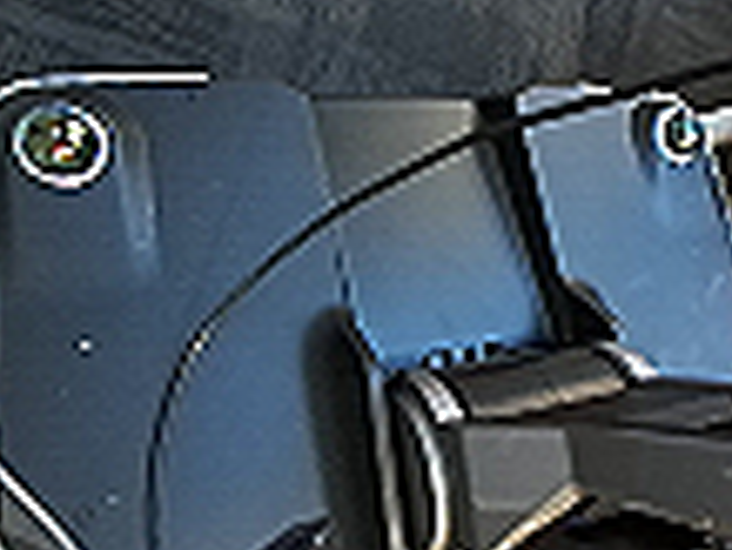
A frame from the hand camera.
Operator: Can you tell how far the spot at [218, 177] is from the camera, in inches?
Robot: 17.5 in
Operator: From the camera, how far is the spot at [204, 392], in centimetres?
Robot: 40.2 cm
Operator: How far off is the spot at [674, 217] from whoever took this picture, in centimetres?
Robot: 57.6 cm
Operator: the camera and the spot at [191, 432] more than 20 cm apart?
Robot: yes
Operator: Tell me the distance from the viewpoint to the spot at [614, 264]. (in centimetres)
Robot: 53.6 cm
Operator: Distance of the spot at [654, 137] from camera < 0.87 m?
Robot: yes
